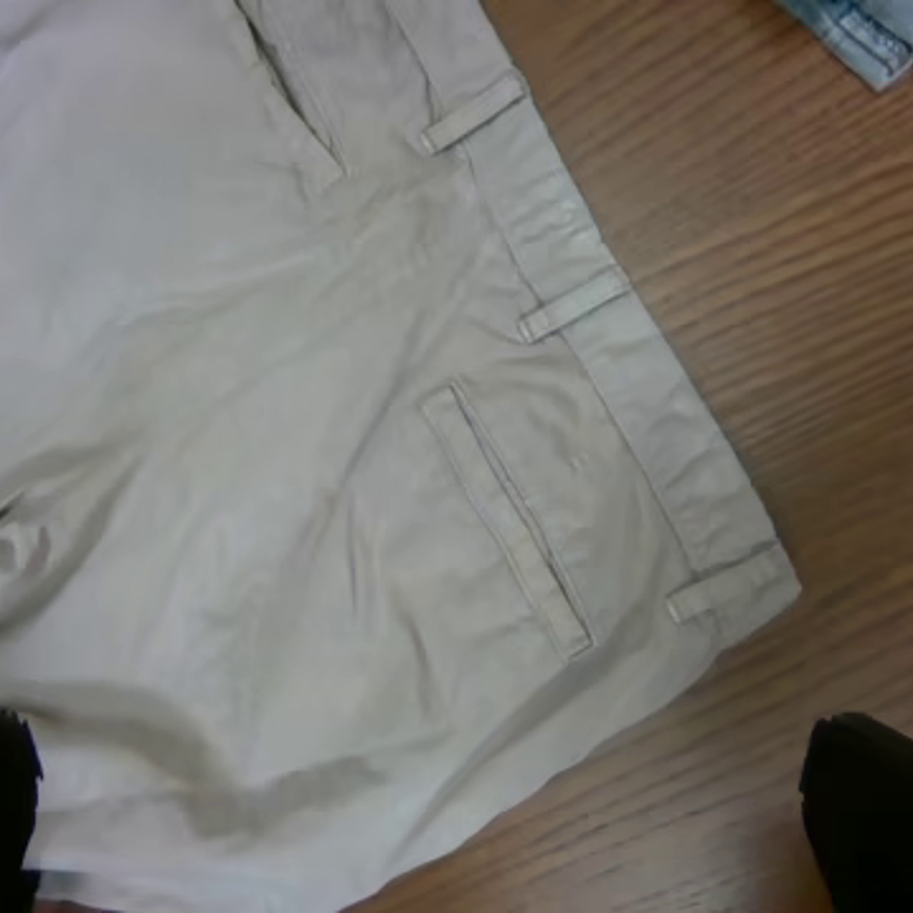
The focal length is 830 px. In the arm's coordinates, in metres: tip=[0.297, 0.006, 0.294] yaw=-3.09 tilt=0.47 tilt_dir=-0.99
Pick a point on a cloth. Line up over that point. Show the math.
Cloth: at (219, 422)
Going straight down, the gripper lands at: (582, 510)
Gap right in the image ≈ -0.191 m
Gap up in the image ≈ 0.041 m
Image right, in the arm's axes = (cos(yaw), sin(yaw)) = (cos(-3.09), sin(-3.09)) = (-0.999, -0.052)
Image up, in the arm's axes = (-sin(yaw), cos(yaw)) = (0.052, -0.999)
Move = gap right × image right + gap up × image up = -0.191 × (-0.999, -0.052) + 0.041 × (0.052, -0.999) = (0.193, -0.031) m
New position = tip + move = (0.297, 0.006) + (0.193, -0.031) = (0.490, -0.025) m
Length of the move = √(0.193² + (-0.031)²) = 0.195 m
Already lined up (within 0.02 m)? 0.195 ≥ 0.02, so no
